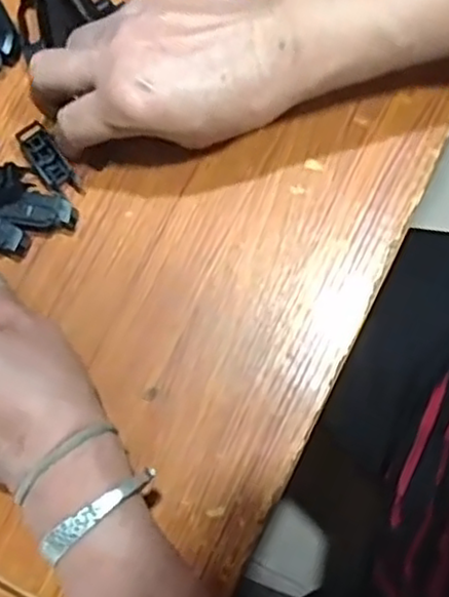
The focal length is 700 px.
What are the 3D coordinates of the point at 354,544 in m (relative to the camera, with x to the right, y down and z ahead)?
(0.169, 0.318, 0.896)

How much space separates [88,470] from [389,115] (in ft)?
0.837

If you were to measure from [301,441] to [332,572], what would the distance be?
0.595m

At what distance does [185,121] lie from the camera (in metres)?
0.338

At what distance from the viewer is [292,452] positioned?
36.8 centimetres

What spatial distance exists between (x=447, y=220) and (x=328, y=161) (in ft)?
2.117

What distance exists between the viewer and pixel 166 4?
340 millimetres

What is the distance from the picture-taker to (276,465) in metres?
0.368

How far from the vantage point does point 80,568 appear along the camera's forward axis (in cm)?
29.3

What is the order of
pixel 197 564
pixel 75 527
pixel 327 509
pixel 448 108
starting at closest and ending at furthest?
pixel 75 527 → pixel 197 564 → pixel 448 108 → pixel 327 509

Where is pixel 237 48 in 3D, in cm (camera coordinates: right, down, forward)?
(0.7, -11.7, 33.1)

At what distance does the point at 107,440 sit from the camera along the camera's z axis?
0.314 m

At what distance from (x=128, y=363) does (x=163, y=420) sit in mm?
38

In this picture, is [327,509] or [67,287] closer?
[67,287]

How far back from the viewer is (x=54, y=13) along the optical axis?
0.415m

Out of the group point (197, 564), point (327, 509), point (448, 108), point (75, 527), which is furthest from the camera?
point (327, 509)

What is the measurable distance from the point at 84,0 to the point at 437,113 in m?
0.211

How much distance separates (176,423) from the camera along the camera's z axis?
1.237ft

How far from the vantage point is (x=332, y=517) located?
90.9cm

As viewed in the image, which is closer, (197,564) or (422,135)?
(197,564)

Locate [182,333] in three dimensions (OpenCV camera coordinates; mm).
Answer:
(-23, 20, 391)

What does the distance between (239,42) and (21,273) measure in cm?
17.8

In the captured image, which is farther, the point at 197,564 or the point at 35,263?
the point at 35,263
